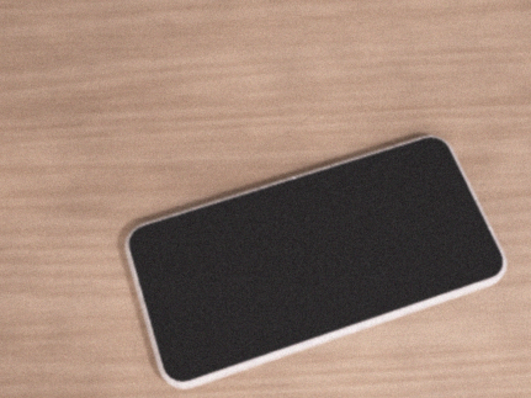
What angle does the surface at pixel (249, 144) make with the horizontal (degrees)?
0
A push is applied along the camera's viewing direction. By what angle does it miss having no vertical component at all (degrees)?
66
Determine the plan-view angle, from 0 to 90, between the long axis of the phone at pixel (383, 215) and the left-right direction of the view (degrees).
19
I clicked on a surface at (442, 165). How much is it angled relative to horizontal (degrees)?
0
